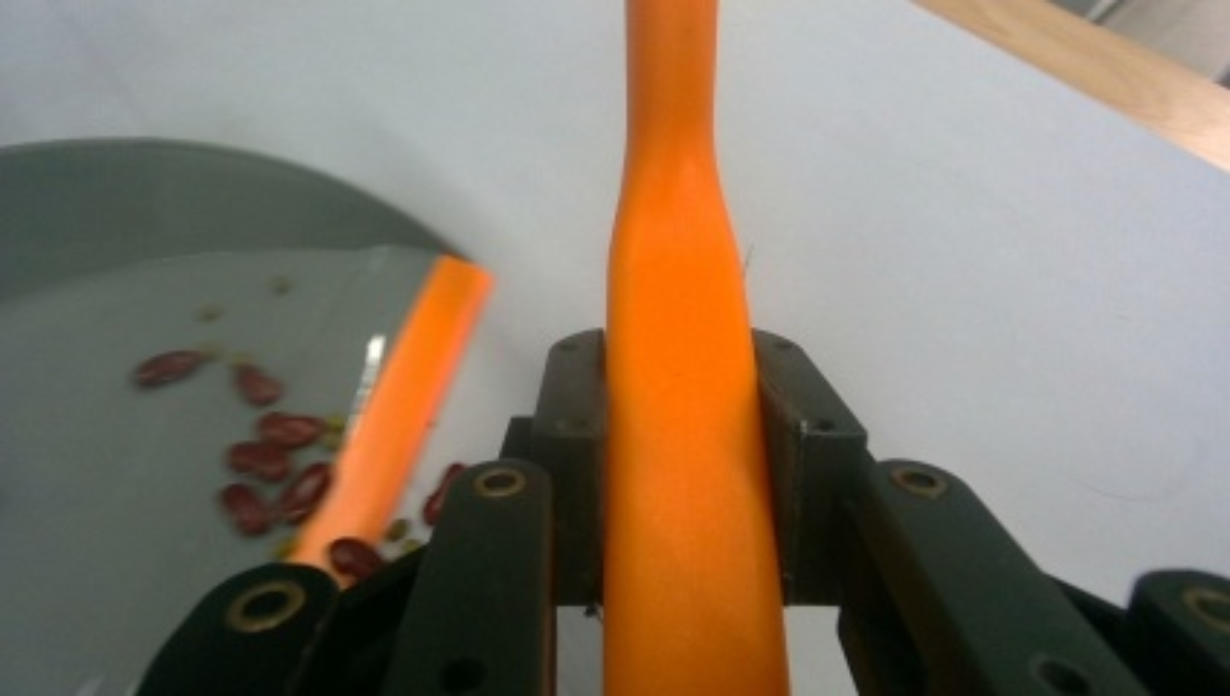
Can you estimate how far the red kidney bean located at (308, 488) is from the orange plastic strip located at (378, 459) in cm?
2.0 centimetres.
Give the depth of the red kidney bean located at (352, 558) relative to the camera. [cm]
14.9 centimetres.
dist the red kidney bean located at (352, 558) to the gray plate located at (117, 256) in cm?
12.9 centimetres.
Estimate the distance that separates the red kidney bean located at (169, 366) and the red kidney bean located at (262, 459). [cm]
4.3 centimetres.
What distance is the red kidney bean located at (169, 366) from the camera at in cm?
17.6 centimetres.
